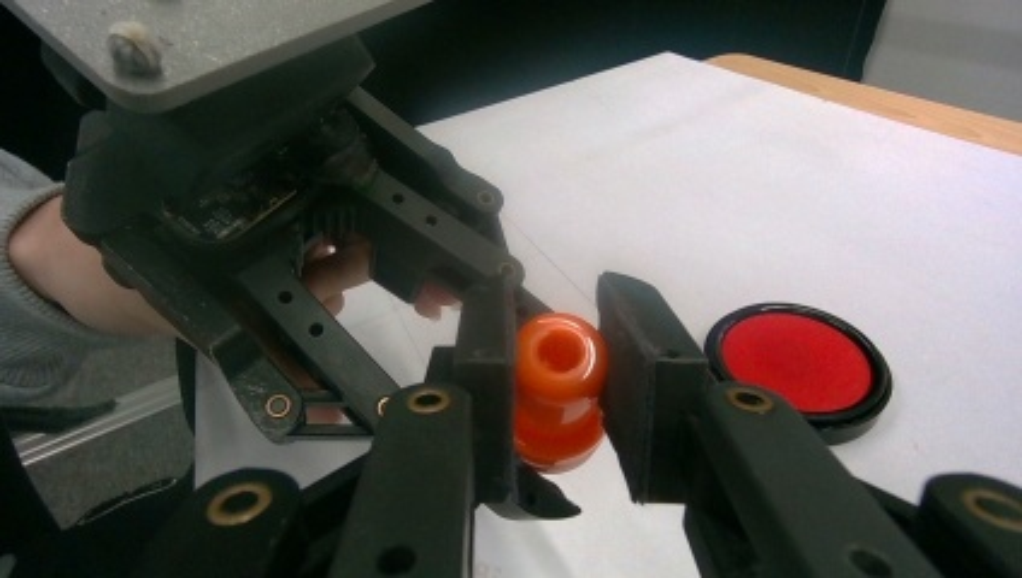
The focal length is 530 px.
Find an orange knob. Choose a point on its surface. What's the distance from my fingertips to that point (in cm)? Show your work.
Where the fingertips would meet: at (551, 318), depth ≈ 11.2 cm
Orange knob: at (562, 350), depth ≈ 9.4 cm
Forward = object depth − fingertip depth = 9.4 − 11.2 = -1.8 cm
Right of the fingertips ≈ 0.1 cm
Down from the fingertips ≈ 0.5 cm
Total distance = √(forward² + right² + down²) = √((-1.8)² + 0.1² + 0.5²) = 1.9 cm
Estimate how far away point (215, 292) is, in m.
0.111
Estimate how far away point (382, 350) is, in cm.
26.9
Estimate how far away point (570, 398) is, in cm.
9.1
